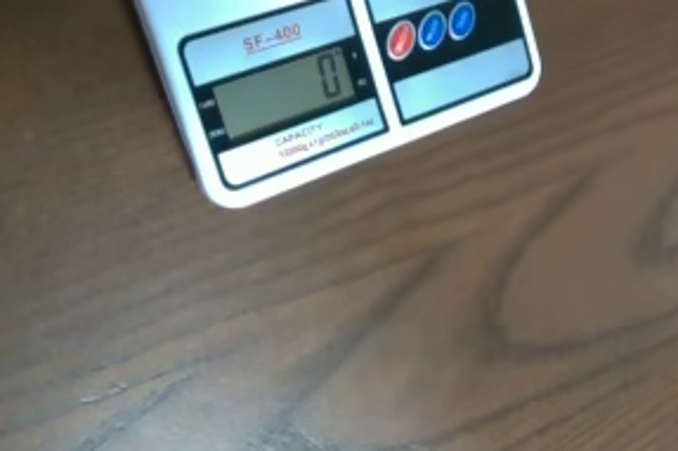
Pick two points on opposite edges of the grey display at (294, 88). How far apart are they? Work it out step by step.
Actual span ≈ 5.0 cm
Endpoints: (222, 113), (347, 71)
Span in pixels = √((347 − 222)² + (113 − 71)²) = 132 px
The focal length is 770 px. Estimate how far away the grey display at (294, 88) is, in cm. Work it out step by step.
Depth = focal length × actual span / span in pixels = 770 × 5.0 / 132 = 29.2 cm
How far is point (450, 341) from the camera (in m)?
0.312
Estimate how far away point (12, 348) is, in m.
0.250
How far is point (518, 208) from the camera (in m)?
0.331
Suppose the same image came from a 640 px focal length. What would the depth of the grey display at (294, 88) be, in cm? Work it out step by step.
Depth = focal length × actual span / span in pixels = 640 × 5.0 / 132 = 24.2 cm
